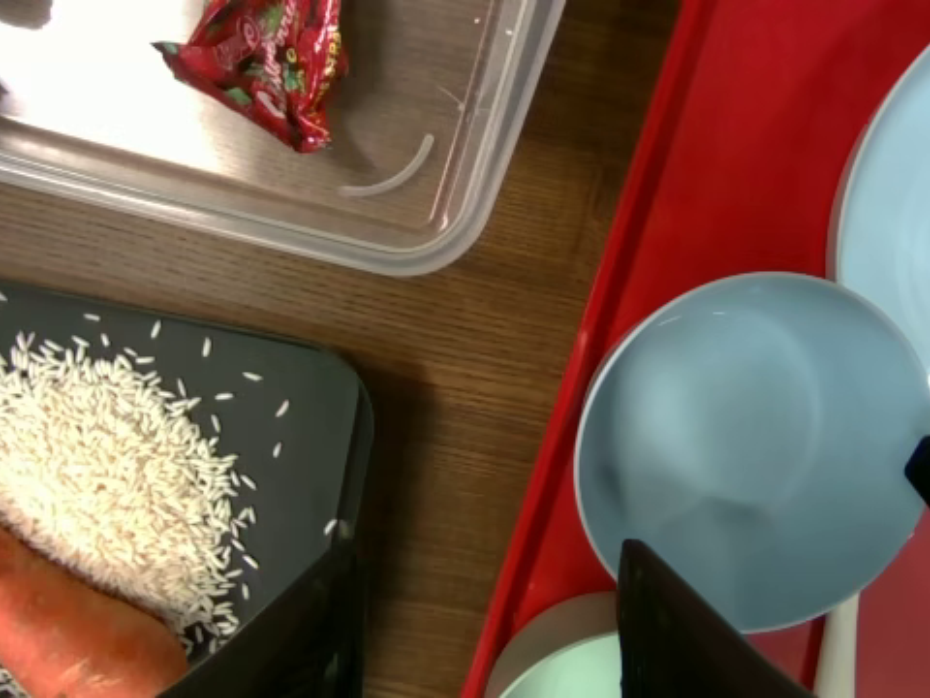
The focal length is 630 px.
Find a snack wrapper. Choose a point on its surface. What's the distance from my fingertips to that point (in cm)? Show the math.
Where the fingertips would meet: pixel (490, 573), depth ≈ 9.5 cm
Snack wrapper: pixel (260, 57), depth ≈ 18.2 cm
Ahead = object depth - fingertip depth = 18.2 - 9.5 = 8.7 cm
Right of the fingertips ≈ -6.8 cm
Down from the fingertips ≈ -11.9 cm
Total distance = √(ahead² + right² + down²) = √(8.7² + (-6.8)² + (-11.9)²) = 16.2 cm
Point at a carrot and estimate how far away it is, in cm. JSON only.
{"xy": [80, 646], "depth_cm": 20.9}
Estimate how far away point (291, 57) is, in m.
0.181
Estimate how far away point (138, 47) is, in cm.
21.1
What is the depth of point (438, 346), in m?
0.236
